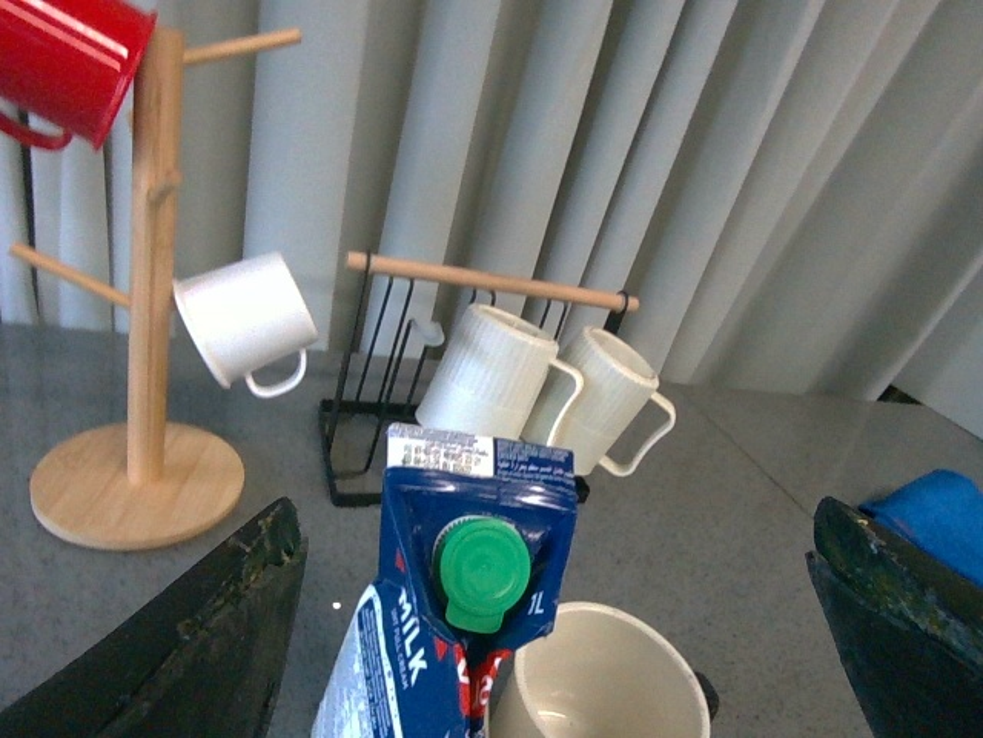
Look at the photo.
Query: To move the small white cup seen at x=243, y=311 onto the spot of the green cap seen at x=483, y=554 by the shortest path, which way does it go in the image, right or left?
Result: Right
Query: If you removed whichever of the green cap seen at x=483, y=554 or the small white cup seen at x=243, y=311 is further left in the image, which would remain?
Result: The green cap
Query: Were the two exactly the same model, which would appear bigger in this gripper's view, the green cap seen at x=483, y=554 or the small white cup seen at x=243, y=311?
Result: The green cap
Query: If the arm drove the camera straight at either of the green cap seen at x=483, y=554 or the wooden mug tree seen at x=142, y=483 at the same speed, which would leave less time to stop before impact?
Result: The green cap
